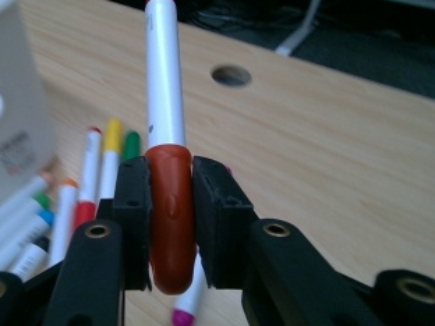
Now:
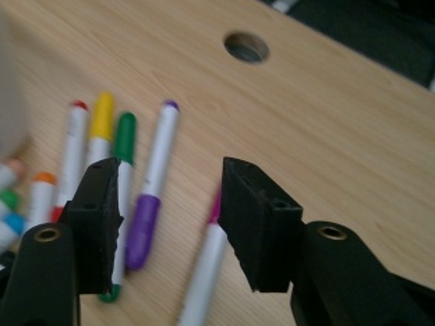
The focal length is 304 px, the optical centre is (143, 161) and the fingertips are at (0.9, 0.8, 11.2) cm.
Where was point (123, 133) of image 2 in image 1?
[129, 146]
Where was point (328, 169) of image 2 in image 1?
[311, 161]
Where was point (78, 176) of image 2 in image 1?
[95, 180]
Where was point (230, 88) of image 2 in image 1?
[218, 107]
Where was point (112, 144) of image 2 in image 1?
[121, 155]
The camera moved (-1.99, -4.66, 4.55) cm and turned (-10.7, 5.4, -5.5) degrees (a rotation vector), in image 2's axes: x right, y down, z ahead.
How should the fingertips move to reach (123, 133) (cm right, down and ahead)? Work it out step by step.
Match in image 1: (129, 146)
Lens distortion: small
Without the rotation = (129, 146) rotated by (10.7, -5.4, 5.5) degrees = (104, 85)
Disparity in y = 85 - 133 = -48 px
Pixels from centre = 85 - 161 = -76 px
Depth = (focal length × move down - pixels from centre × move ahead) / disparity = (304 × (-4.66) - (-76) × 4.55) / (-48) = (-1416.64 - (-345.8)) / (-48) = -1070.84 / (-48) = 22.3 cm
Right of the camera = (x - centre x) × depth / focal length = (123 - 143) × 22.3 / 304 = -1.5 cm
Down from the camera = (y - centre y) × depth / focal length = (133 - 161) × 22.3 / 304 = -2.1 cm
Offset = (right, down, depth) - fingertips = (-1.5, -2.1, 22.3) - (0.9, 0.8, 11.2) = (-2.4, -2.9, 11.1) cm
If I closed now, would that point be between the fingertips? no
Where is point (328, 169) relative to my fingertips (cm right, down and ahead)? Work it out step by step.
Match in image 1: (311, 161)
Lens distortion: small
Without the rotation = (311, 161) rotated by (10.7, -5.4, 5.5) degrees = (279, 119)
Disparity in y = 119 - 169 = -50 px
Pixels from centre = 119 - 161 = -42 px
Depth = (focal length × move down - pixels from centre × move ahead) / disparity = (304 × (-4.66) - (-42) × 4.55) / (-50) = (-1416.64 - (-191.1)) / (-50) = -1225.54 / (-50) = 24.5 cm
Right of the camera = (x - centre x) × depth / focal length = (328 - 143) × 24.5 / 304 = 14.9 cm
Down from the camera = (y - centre y) × depth / focal length = (169 - 161) × 24.5 / 304 = 0.6 cm
Offset = (right, down, depth) - fingertips = (14.9, 0.6, 24.5) - (0.9, 0.8, 11.2) = (14.0, -0.2, 13.3) cm
If I closed now, would that point be between the fingertips? no
